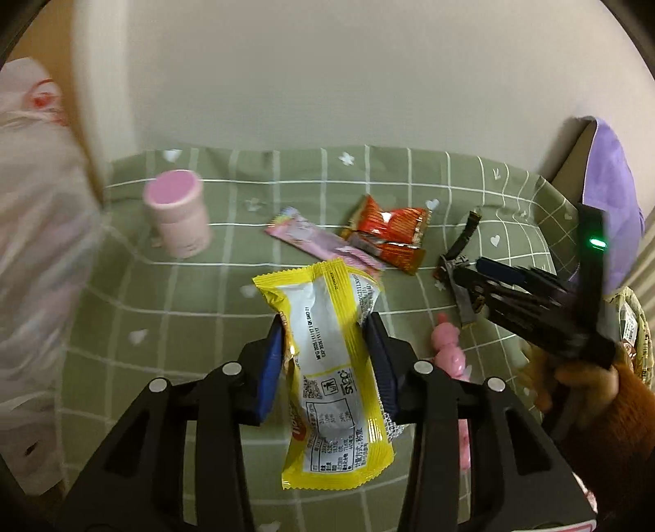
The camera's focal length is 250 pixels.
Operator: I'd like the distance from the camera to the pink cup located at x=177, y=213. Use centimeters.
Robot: 16.9 centimeters
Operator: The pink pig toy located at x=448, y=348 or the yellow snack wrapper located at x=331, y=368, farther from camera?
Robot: the pink pig toy
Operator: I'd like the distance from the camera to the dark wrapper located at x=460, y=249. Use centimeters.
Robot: 24.7 centimeters
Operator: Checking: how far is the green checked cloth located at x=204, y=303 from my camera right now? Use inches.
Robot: 7.4 inches
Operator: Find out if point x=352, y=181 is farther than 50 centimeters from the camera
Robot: nope
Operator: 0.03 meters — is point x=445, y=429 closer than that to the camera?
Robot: nope
